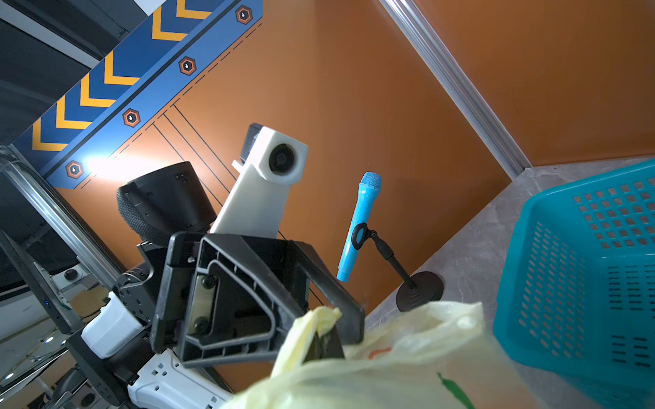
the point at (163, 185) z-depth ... 193 mm
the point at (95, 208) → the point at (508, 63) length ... 1073 mm
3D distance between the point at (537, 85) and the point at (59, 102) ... 1153 mm
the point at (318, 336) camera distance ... 81 mm
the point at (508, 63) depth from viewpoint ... 506 mm
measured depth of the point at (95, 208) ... 619 mm
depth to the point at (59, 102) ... 600 mm
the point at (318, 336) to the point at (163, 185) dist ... 182 mm
